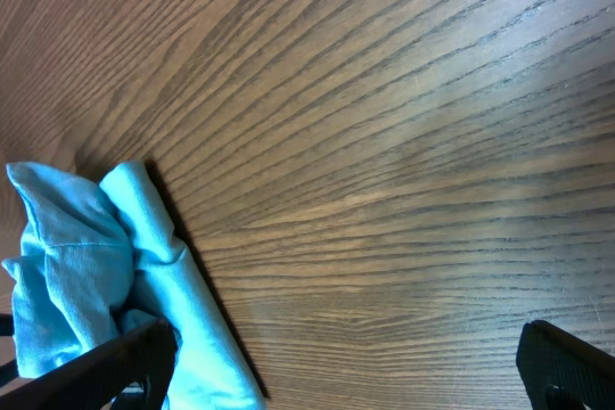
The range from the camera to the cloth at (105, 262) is 0.254 m.
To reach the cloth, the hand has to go left.
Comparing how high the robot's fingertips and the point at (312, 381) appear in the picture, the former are higher.
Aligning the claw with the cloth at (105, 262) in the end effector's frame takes 0.168 m left and 0.072 m down.
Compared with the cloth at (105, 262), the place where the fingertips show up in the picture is lower.
